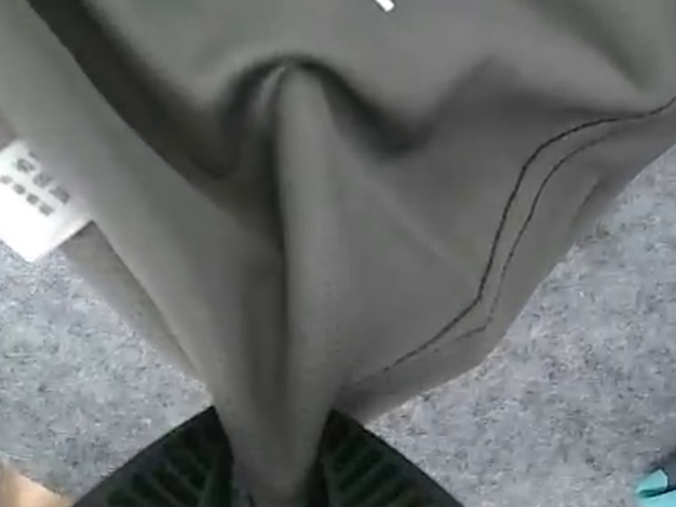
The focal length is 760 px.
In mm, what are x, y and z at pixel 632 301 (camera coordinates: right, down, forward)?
(83, 14, 216)

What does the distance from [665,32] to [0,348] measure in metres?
0.196

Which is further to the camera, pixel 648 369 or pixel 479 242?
pixel 648 369

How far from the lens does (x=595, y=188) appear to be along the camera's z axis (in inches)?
7.25

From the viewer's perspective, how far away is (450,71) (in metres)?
0.161

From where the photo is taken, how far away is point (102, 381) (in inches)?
9.08

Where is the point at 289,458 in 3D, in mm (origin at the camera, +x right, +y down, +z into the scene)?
(-8, 34, 125)

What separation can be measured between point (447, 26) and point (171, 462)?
0.339 feet

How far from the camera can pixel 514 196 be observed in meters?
0.174

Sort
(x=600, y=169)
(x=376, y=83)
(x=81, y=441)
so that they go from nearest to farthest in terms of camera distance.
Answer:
(x=376, y=83) → (x=600, y=169) → (x=81, y=441)

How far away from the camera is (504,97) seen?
0.166 m

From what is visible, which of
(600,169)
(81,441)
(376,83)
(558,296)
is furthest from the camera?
(81,441)

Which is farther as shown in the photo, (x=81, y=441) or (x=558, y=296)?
(x=81, y=441)

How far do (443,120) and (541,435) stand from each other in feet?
0.385

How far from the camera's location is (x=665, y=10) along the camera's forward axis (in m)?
0.163

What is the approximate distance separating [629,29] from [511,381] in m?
0.107

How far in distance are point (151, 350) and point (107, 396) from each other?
0.074 feet

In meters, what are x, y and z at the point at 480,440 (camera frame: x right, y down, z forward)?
(0.045, 0.058, 0.236)

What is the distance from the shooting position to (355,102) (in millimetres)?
159

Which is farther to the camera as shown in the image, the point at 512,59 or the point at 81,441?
the point at 81,441

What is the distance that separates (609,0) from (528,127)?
3.0 centimetres

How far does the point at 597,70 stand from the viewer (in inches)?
6.48

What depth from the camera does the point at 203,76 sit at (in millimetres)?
156
